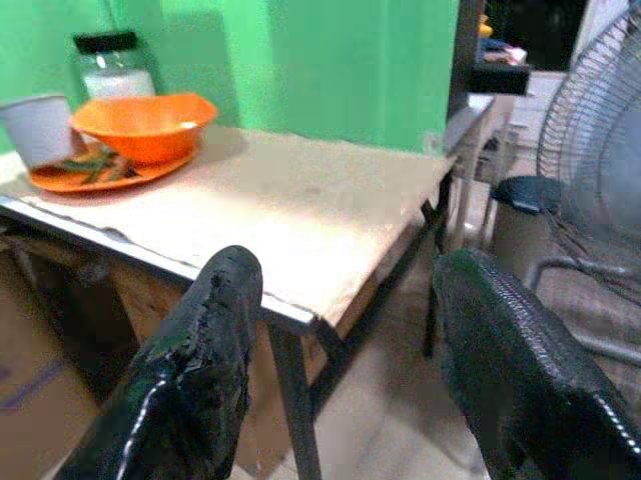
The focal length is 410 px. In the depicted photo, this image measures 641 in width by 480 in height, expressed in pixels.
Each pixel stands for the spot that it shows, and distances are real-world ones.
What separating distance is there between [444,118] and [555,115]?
22.0cm

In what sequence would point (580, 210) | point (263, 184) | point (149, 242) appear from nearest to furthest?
point (149, 242), point (263, 184), point (580, 210)

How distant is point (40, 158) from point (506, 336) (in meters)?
0.594

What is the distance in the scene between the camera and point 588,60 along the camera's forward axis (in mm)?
545

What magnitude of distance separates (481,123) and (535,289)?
0.312 m

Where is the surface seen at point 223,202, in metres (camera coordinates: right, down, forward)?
(-0.109, -0.038, 0.457)

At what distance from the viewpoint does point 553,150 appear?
0.607 m

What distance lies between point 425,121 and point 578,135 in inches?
9.75

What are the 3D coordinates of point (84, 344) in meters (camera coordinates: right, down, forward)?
(-0.522, 0.241, 0.892)

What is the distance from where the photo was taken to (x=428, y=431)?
0.868 meters

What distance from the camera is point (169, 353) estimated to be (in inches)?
2.38

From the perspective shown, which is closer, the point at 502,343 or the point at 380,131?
the point at 502,343

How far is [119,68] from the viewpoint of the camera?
2.175ft

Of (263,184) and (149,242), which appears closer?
(149,242)

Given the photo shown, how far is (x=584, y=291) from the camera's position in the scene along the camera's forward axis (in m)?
0.644

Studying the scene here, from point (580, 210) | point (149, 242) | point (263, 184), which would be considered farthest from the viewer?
point (580, 210)

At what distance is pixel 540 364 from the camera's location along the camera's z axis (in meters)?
0.059

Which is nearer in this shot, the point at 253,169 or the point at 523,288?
the point at 523,288

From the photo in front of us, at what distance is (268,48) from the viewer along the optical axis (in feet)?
1.897

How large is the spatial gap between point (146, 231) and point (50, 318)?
1.882 ft

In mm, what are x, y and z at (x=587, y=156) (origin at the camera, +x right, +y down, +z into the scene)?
(384, -114, 577)

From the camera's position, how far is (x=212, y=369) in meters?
0.063

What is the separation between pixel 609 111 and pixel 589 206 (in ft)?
0.474
